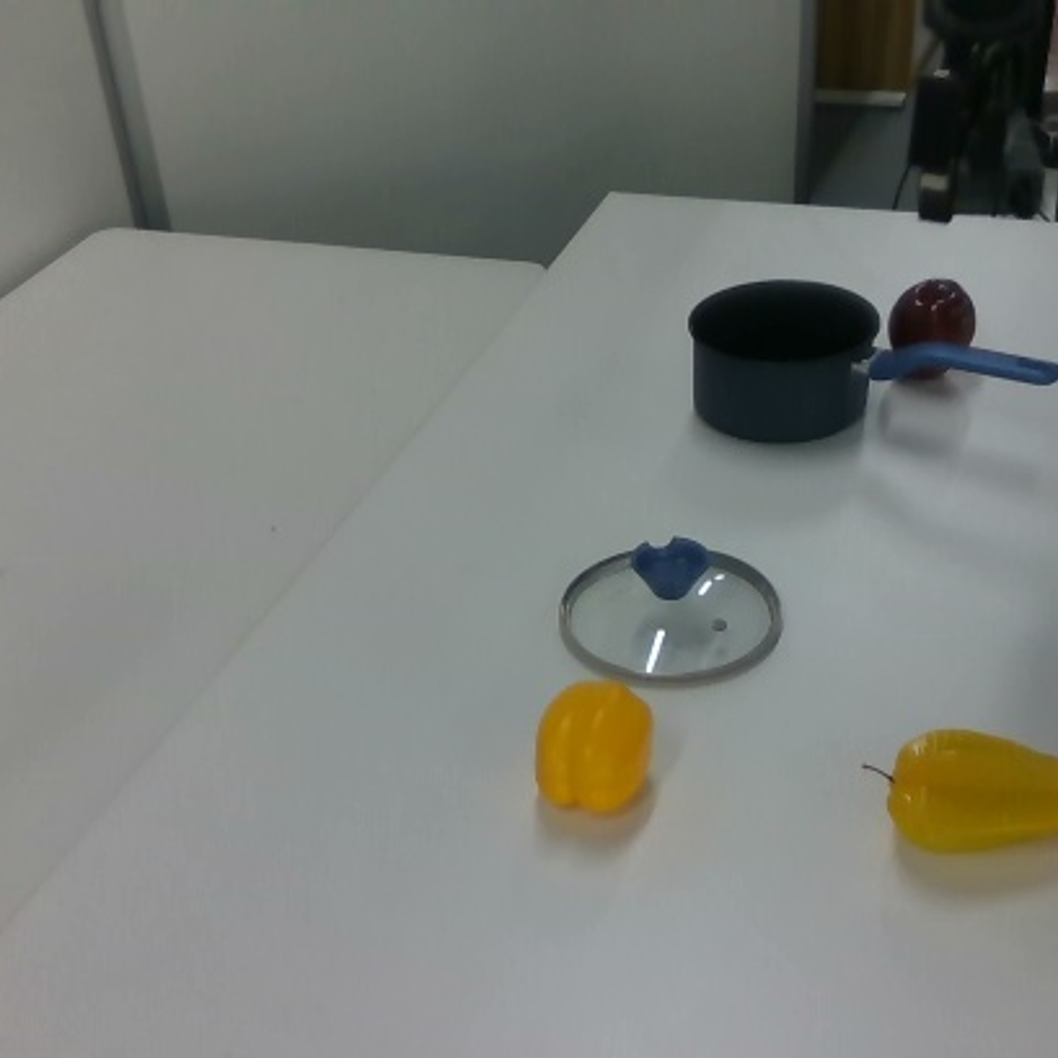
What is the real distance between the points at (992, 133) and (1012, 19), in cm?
12.3
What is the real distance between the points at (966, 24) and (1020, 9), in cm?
3.2
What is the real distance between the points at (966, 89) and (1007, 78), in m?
0.06
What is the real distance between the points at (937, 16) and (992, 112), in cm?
11.6
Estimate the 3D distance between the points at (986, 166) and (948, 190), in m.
0.09
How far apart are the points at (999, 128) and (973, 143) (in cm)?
2.1
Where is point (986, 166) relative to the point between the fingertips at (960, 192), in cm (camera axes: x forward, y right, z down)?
2.5, 2.5, -2.5
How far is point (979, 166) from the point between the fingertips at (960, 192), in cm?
4.3
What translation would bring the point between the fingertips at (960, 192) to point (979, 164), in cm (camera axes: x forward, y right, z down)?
2.7, 2.0, -2.7
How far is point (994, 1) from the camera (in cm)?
95.1
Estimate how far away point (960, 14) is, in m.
0.96
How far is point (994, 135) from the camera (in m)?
1.07
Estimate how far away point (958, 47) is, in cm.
97.4
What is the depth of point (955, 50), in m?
0.97
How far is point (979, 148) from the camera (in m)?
1.09
